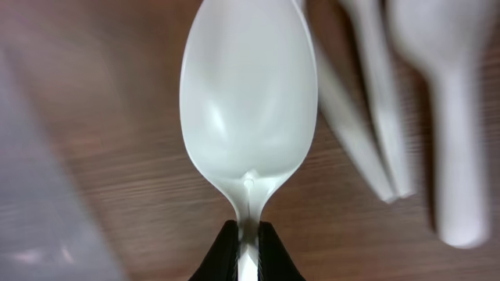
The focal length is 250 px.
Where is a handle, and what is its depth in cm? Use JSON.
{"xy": [462, 218], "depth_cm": 13.6}
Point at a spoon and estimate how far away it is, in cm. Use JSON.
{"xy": [440, 26], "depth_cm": 10.0}
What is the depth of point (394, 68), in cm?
10.7
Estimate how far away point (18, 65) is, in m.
0.110
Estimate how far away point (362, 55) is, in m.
0.105
